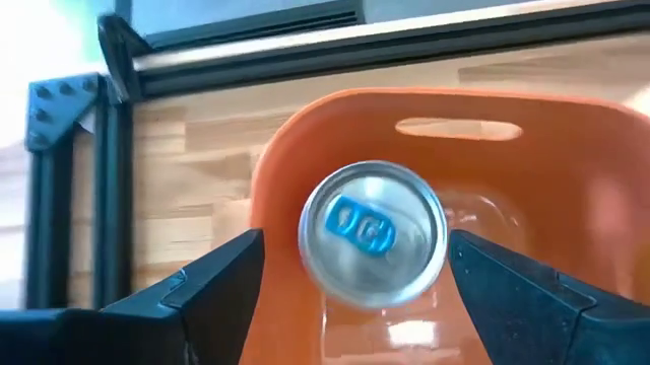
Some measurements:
[request] Can you tell me how I should move the hand, sideways, vertically and forward or back, to get to the red bin at (569, 132)?
[reply] 0.114 m to the right / 0.024 m up / 0.072 m forward
[request] From the jaws, how far left or right is the silver-topped can at (371, 233)?
[reply] 0.005 m to the right
[request] How far forward is the silver-topped can at (371, 233), measured from the fingertips along where the gripper points?
[reply] 0.008 m
